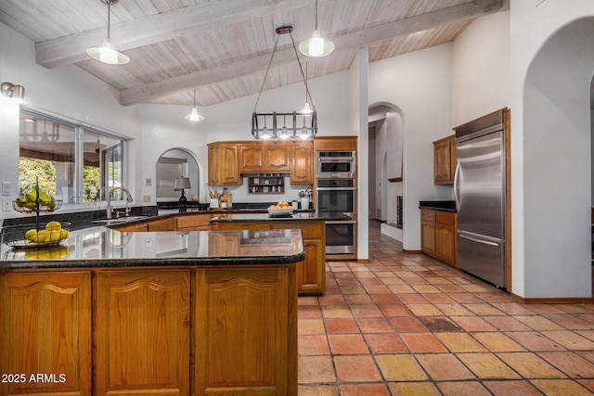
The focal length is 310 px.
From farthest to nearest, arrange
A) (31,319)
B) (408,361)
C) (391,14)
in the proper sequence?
(391,14) → (408,361) → (31,319)

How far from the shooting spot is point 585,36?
115 inches

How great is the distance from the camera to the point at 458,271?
14.7 ft

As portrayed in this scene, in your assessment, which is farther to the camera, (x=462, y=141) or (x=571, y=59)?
(x=462, y=141)

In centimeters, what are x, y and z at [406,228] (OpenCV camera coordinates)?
(208, 58, 577)

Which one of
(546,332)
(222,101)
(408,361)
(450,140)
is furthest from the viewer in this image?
(222,101)

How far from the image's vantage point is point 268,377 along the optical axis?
1.52 metres

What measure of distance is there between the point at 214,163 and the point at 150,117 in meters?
1.39

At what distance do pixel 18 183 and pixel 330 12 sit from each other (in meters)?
3.78

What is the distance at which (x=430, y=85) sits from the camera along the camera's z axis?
5.68 meters

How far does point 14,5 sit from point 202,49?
1765mm

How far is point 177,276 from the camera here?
59.1 inches

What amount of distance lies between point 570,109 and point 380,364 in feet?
10.6

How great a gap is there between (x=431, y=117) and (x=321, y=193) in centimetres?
255

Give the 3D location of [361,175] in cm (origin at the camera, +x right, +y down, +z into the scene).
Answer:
(109, -37, 514)

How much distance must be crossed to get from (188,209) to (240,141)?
1.59 metres

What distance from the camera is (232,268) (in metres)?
1.52

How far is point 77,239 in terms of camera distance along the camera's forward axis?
6.84ft

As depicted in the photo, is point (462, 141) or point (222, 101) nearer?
point (462, 141)

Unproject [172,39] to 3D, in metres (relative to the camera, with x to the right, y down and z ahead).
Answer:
(-1.36, -1.73, 3.33)

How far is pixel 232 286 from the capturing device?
151 cm

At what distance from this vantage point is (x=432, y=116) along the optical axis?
5.70 m

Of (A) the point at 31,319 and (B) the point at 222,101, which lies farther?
(B) the point at 222,101
